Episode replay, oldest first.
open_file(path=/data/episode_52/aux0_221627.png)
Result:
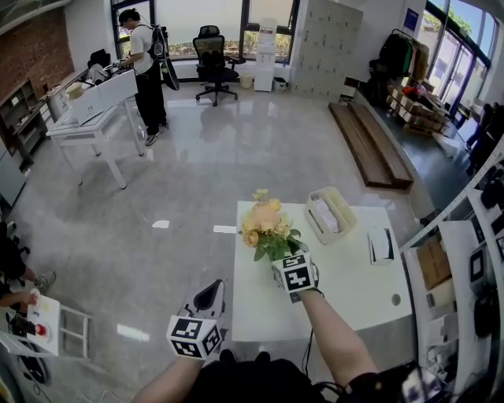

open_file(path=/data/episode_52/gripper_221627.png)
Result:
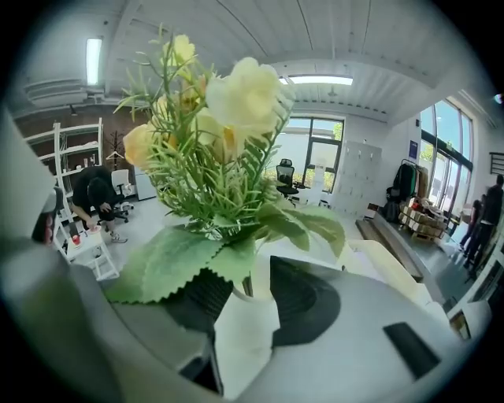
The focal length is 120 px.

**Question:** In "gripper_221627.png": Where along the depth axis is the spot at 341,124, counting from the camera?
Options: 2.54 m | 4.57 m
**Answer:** 2.54 m

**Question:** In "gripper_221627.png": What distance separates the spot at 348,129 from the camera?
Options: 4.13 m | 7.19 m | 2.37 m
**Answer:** 2.37 m

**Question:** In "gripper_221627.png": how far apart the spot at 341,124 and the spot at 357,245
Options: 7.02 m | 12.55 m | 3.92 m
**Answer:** 3.92 m

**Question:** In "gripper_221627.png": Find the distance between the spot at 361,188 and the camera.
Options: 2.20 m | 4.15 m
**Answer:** 2.20 m

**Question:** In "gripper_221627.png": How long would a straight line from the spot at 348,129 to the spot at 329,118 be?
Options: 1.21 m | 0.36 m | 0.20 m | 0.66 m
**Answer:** 0.66 m

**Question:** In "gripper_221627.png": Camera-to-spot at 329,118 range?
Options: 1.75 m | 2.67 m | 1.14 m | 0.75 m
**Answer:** 2.67 m

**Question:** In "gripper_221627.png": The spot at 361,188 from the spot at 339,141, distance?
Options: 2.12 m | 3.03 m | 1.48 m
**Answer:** 1.48 m

